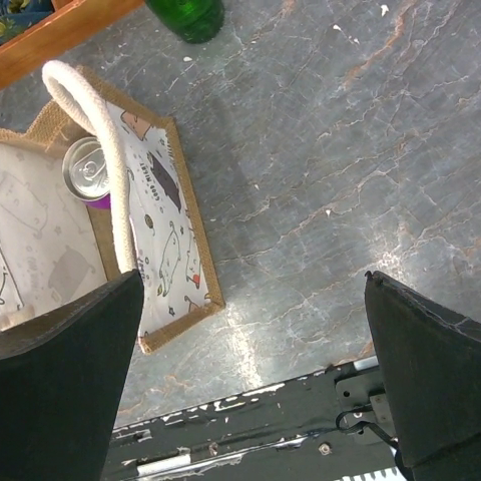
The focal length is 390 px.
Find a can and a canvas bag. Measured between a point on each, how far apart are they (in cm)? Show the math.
Can: pixel (84, 172), depth ≈ 33.1 cm
Canvas bag: pixel (171, 256), depth ≈ 34.7 cm
Gap in the image plane ≈ 10.1 cm
Depth gap = 34.7 - 33.1 = 1.6 cm
Total distance = √(gap in the image plane² + depth gap²) = √(10.1² + 1.6²) = 10.2 cm
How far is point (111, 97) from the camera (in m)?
0.313
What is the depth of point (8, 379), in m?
0.068
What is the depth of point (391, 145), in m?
0.384
